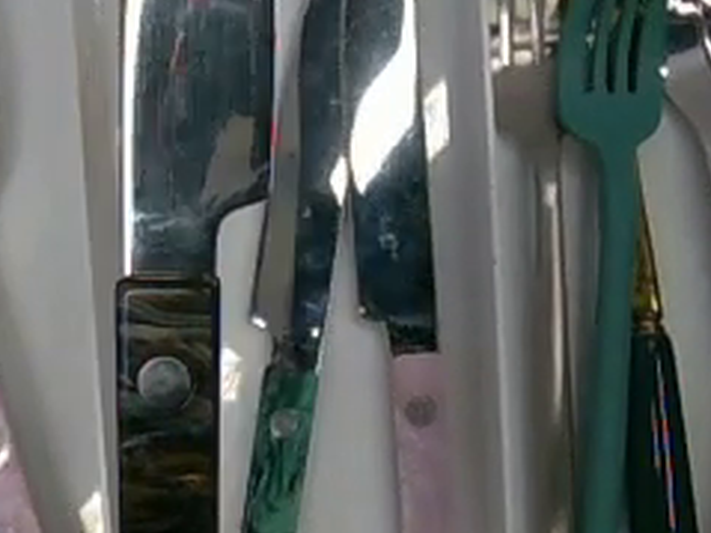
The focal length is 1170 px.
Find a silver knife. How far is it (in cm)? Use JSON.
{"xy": [394, 233], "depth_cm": 25.0}
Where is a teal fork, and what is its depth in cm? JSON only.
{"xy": [611, 90], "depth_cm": 23.9}
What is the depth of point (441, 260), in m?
0.250
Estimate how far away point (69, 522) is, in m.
0.259
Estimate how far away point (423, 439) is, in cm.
25.2
